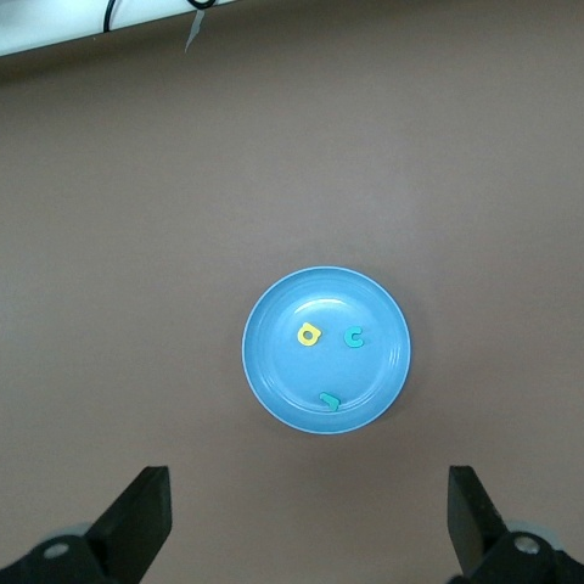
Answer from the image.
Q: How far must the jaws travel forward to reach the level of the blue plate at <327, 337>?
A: 40.6 cm
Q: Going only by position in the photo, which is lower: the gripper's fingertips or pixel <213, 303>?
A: the gripper's fingertips
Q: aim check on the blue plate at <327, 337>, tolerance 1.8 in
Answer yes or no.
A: yes
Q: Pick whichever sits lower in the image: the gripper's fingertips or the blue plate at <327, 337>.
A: the gripper's fingertips
